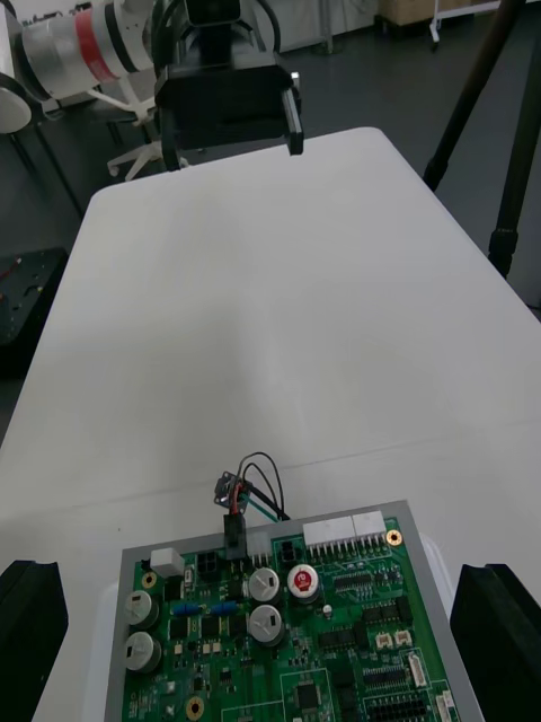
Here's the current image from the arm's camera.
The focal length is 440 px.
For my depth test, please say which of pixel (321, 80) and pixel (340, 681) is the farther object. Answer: Pixel (321, 80).
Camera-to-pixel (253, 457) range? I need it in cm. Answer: 50 centimetres.
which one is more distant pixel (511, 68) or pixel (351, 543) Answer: Pixel (511, 68).
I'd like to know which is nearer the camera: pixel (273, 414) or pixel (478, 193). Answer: Pixel (273, 414).
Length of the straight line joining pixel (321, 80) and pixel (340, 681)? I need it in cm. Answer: 476 centimetres.
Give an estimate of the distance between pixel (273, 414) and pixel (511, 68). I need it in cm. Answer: 434 centimetres.
